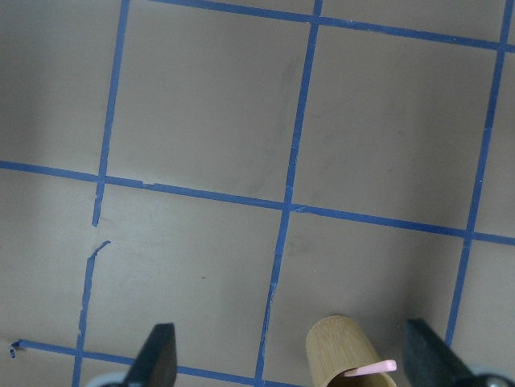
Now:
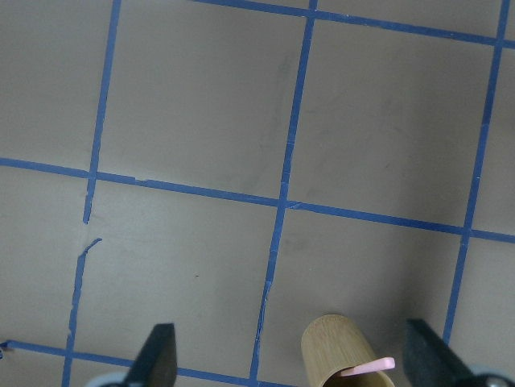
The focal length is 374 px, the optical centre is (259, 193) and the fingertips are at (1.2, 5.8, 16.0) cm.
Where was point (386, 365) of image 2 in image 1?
[388, 367]
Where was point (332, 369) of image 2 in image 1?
[336, 370]
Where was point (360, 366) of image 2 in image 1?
[363, 367]
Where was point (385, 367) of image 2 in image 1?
[387, 369]
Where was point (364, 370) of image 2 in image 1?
[367, 371]
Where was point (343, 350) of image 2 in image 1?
[346, 351]
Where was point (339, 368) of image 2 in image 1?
[343, 369]
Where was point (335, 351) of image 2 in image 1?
[338, 352]
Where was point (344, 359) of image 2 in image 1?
[347, 361]
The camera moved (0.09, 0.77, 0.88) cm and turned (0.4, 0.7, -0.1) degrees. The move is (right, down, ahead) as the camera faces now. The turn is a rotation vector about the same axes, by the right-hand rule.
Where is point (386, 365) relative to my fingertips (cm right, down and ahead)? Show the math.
Same point in image 1: (388, 367)
Lens distortion: small
With the camera's turn undone = (388, 367) rotated by (-0.4, -0.7, 0.1) degrees = (383, 370)
Parallax in y = 370 − 365 = 5 px, too small to triangulate
Estimated depth ≈ 27.7 cm
Right of the camera = (x − centre x) × depth ÷ focal length = (386 − 259) × 27.7 ÷ 374 = 9.4 cm
Down from the camera = (y − centre y) × depth ÷ focal length = (365 − 193) × 27.7 ÷ 374 = 12.7 cm
From the fingertips = (right, down, depth) − fingertips = (9.4, 12.7, 27.7) − (1.2, 5.8, 16.0) = (8.2, 6.9, 11.7) cm
Between the fingers? no
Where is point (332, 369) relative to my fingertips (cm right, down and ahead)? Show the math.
Same point in image 1: (336, 370)
Lens distortion: small
With the camera's turn undone = (336, 370) rotated by (-0.4, -0.7, 0.1) degrees = (331, 373)
Parallax in y = 373 − 369 = 4 px, too small to triangulate
Estimated depth ≈ 35.8 cm
Right of the camera = (x − centre x) × depth ÷ focal length = (332 − 259) × 35.8 ÷ 374 = 7.0 cm
Down from the camera = (y − centre y) × depth ÷ focal length = (369 − 193) × 35.8 ÷ 374 = 16.8 cm
From the fingertips = (right, down, depth) − fingertips = (7.0, 16.8, 35.8) − (1.2, 5.8, 16.0) = (5.8, 11.0, 19.8) cm
Between the fingers? no
